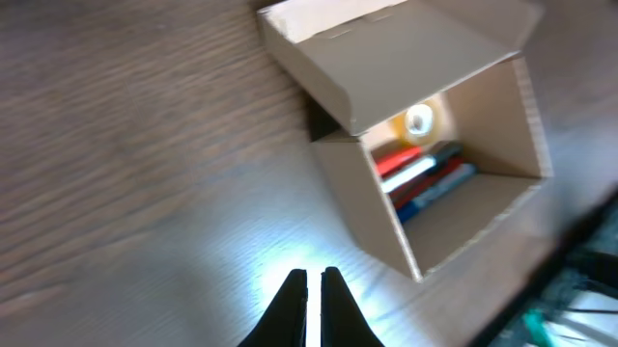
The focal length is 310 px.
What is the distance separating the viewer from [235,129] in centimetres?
29.7

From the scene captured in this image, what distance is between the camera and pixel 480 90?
33.4cm

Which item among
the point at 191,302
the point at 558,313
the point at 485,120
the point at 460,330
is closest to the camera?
the point at 191,302

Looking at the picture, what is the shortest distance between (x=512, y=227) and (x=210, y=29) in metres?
0.478

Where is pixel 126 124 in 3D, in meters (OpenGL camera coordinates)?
(-0.156, 0.041, -0.262)

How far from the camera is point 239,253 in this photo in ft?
1.012

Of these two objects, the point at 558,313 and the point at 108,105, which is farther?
the point at 558,313

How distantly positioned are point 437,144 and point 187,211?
29.4 centimetres

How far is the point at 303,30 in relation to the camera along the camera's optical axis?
31.4 centimetres

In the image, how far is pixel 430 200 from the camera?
37.6cm

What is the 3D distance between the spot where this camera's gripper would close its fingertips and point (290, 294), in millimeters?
21

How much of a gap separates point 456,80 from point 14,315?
0.405 m

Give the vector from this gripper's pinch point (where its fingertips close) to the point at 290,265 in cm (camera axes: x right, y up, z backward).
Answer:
(-2.2, -6.3, -23.5)

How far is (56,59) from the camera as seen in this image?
24.1 centimetres

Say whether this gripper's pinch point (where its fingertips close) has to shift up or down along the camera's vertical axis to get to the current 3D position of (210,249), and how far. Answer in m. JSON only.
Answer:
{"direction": "down", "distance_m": 0.038}

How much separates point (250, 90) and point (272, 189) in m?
0.099

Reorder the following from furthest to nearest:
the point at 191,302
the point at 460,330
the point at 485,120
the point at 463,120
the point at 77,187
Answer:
1. the point at 460,330
2. the point at 463,120
3. the point at 485,120
4. the point at 191,302
5. the point at 77,187

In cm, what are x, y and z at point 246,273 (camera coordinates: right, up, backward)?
(-6.5, -9.9, -31.3)

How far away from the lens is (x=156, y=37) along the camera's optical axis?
26.5 centimetres

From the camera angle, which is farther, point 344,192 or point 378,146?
point 378,146

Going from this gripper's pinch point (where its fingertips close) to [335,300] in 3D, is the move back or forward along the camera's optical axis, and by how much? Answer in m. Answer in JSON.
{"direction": "back", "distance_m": 0.023}

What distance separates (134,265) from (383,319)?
285 mm

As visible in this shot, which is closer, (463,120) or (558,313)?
(463,120)

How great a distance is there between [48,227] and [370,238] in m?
0.280

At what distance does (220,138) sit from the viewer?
29.3 cm

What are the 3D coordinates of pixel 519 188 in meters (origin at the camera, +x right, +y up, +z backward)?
(0.221, -0.015, -0.329)

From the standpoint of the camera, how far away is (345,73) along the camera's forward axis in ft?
0.907
